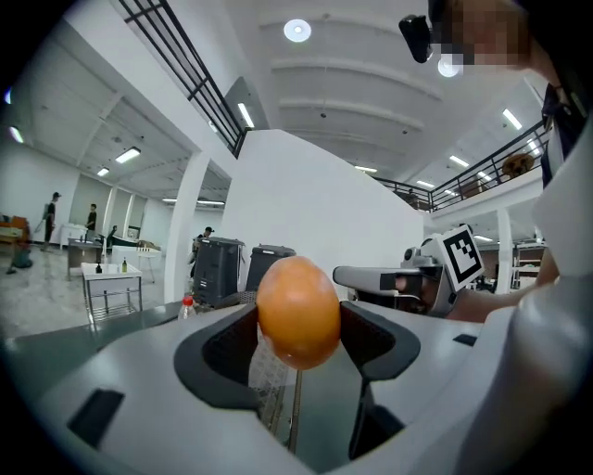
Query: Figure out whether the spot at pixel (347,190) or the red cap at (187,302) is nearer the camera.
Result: Should be the red cap at (187,302).
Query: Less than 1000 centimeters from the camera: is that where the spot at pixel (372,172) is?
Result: Yes.
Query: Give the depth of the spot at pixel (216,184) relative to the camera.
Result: Somewhere near 346.3 centimeters.
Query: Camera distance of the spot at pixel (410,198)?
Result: It's about 405.2 centimeters away.
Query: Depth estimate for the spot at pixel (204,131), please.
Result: I'd say 155.4 centimeters.
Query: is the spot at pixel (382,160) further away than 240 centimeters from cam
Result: Yes.
